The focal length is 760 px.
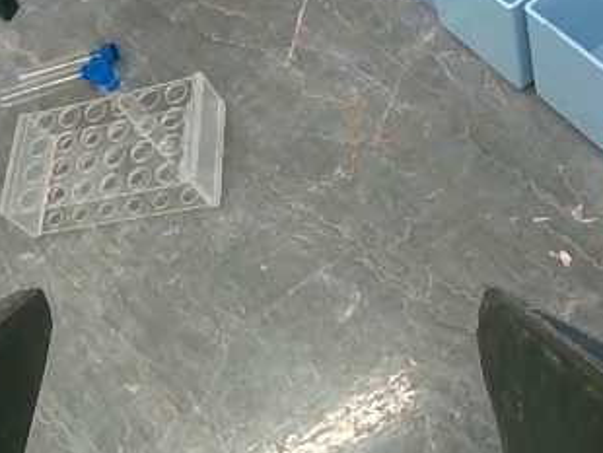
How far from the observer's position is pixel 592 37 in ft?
1.30

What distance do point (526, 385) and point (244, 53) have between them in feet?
1.33

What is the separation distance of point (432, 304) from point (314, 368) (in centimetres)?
6.7

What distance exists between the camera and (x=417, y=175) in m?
0.42

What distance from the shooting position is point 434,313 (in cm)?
37.8

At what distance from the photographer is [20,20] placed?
1.950 feet

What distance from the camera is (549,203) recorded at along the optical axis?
0.39 metres

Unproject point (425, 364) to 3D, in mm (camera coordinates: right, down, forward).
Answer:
(59, 66, 368)

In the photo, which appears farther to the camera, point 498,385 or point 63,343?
point 63,343

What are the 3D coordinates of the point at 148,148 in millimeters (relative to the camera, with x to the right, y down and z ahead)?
(-98, -50, 485)

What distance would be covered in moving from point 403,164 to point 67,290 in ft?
0.70

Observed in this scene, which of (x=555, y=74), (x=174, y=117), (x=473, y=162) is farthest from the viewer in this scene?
(x=174, y=117)

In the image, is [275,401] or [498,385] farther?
[275,401]

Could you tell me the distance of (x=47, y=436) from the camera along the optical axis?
417 mm

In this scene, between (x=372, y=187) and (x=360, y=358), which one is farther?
(x=372, y=187)

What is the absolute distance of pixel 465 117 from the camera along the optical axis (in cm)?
42.2

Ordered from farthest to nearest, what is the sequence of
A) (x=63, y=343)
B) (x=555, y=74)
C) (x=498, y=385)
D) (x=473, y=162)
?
(x=63, y=343) > (x=473, y=162) > (x=555, y=74) > (x=498, y=385)

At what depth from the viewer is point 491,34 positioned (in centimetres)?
39.5

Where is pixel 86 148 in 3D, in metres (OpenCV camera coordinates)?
(-0.144, -0.052, 0.504)

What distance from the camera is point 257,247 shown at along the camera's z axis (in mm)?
428

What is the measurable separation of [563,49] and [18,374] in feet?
0.95

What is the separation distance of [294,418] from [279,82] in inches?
8.28

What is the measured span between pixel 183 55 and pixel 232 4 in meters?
0.05
